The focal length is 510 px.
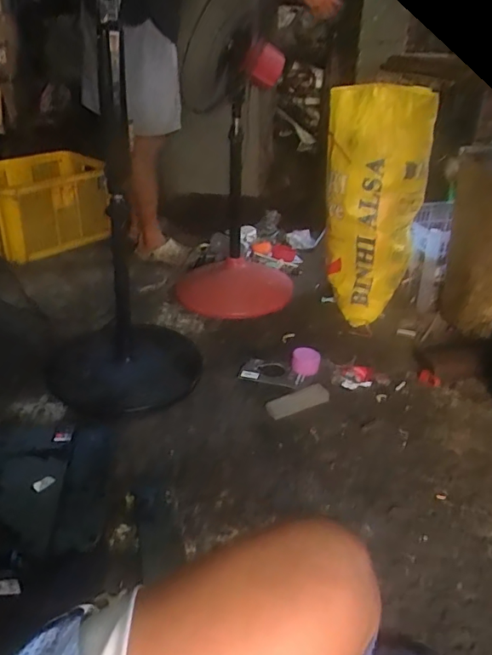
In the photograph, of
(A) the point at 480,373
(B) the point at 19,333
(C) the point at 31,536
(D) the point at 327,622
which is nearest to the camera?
(D) the point at 327,622

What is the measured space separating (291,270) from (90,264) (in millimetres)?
709

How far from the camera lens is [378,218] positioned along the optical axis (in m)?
1.397

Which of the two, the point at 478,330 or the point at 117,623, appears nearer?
the point at 117,623

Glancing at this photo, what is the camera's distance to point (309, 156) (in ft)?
8.749

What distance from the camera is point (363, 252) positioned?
1459mm

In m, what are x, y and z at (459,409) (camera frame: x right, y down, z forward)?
(0.509, 0.196, 1.221)

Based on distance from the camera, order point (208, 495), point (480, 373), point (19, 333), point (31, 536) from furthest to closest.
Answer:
point (19, 333) → point (480, 373) → point (208, 495) → point (31, 536)

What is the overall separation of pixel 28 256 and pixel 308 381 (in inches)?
45.08

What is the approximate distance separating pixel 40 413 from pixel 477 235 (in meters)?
1.166

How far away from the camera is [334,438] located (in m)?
1.131

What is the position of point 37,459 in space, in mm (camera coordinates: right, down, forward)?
(-350, 222, 856)

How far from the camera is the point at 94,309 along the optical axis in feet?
5.463

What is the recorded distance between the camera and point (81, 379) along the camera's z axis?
121.3cm

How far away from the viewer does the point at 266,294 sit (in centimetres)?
153.6

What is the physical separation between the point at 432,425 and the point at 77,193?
1.524 meters

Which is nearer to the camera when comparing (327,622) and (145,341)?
(327,622)

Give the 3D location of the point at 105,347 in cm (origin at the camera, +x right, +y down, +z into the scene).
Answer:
(-35.7, 5.1, 129.6)

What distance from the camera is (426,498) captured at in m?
1.019

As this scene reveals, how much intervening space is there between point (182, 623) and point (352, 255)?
129.9 cm

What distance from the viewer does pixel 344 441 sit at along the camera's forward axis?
1127mm

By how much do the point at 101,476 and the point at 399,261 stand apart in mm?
1041

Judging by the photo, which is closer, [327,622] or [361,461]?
[327,622]
